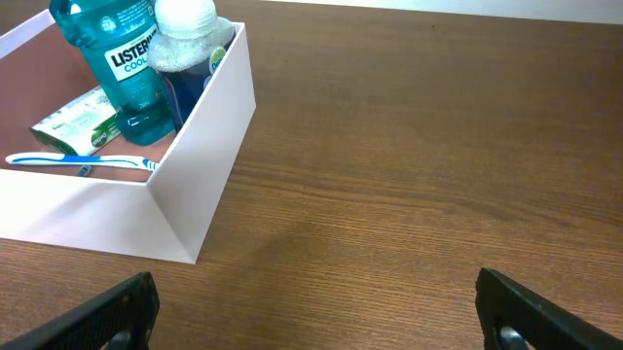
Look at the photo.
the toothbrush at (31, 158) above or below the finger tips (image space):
Above.
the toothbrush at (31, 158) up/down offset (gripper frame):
1.3in down.
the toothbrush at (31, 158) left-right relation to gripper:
Left.
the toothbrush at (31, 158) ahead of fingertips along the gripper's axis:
7.3in.
